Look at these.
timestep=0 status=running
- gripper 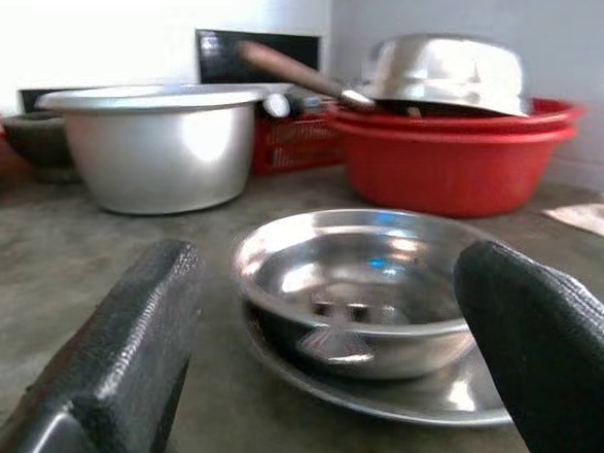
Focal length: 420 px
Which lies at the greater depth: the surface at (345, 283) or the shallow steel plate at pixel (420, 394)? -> the surface at (345, 283)
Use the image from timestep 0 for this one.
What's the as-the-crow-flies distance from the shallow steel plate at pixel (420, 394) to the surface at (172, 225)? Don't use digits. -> thirty-one centimetres
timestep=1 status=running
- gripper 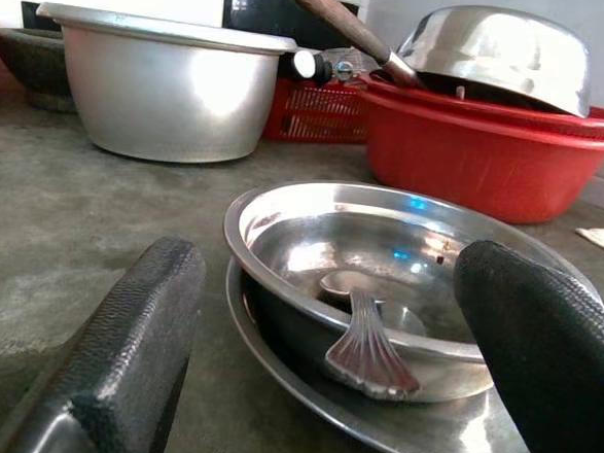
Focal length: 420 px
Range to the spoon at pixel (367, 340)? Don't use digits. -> twelve centimetres
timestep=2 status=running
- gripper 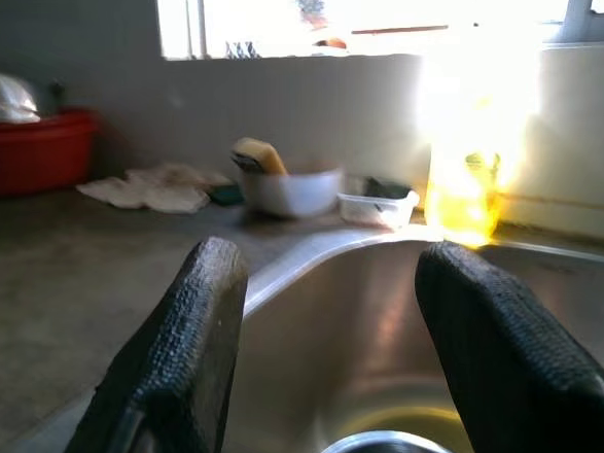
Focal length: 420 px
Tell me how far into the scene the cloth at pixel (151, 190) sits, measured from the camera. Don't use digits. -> sixty-two centimetres
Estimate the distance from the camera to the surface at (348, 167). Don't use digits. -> fifty-seven centimetres
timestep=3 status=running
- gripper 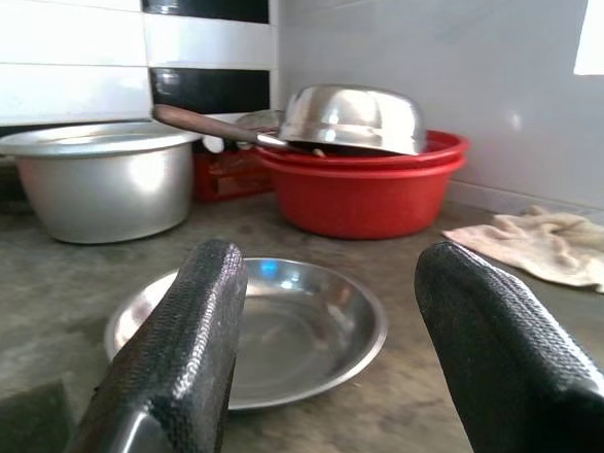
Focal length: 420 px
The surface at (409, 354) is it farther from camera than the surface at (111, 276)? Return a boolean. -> false
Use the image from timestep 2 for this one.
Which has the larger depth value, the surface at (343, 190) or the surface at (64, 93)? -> the surface at (64, 93)
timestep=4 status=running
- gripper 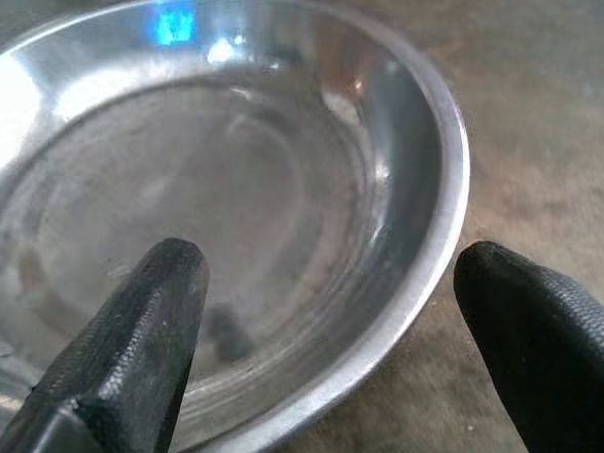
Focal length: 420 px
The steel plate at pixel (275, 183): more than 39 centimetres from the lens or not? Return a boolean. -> false
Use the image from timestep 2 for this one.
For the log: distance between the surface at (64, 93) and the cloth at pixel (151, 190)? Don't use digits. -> forty-one centimetres
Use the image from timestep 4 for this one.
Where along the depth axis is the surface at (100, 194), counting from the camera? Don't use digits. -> sixteen centimetres
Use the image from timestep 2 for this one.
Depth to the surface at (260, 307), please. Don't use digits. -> thirty-three centimetres
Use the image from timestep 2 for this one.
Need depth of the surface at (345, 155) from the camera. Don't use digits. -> fifty-seven centimetres
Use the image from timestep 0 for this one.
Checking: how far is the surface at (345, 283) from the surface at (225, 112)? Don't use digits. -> twenty-three centimetres
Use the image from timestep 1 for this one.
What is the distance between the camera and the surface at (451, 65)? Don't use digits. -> thirty-eight centimetres
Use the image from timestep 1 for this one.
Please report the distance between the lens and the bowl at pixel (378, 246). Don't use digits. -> twenty-four centimetres
